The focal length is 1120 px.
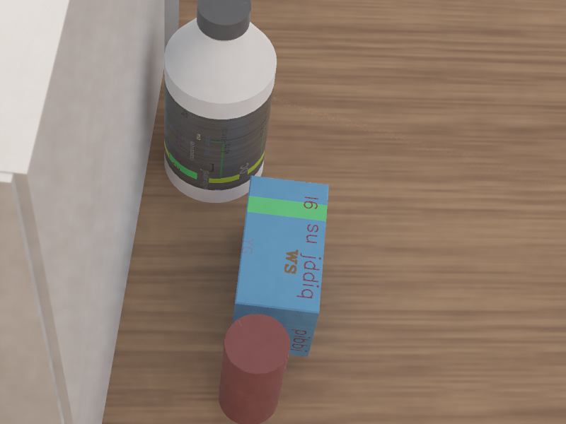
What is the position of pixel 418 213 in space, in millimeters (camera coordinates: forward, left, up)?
(741, -90, -1)

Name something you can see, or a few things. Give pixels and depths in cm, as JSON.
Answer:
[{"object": "bottle", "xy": [217, 102], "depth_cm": 64.1}]

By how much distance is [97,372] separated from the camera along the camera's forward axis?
0.596 meters

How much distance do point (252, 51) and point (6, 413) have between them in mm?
250

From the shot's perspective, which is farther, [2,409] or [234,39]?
[234,39]

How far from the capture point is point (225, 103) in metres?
0.642

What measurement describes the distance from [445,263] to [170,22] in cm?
24.4

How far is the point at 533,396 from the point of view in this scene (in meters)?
0.679

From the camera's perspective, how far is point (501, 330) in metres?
0.701

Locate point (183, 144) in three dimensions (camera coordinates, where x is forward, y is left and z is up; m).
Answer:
(0.687, 0.061, 0.041)

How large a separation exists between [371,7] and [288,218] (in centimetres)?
24.3

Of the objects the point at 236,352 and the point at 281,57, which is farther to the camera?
the point at 281,57

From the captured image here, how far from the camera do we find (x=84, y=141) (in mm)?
455

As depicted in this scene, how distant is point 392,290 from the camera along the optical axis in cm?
70.9

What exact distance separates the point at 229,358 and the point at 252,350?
1.3 cm

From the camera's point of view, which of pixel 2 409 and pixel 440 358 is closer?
pixel 2 409

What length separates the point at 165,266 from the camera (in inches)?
27.70

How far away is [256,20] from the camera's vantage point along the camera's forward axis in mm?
819
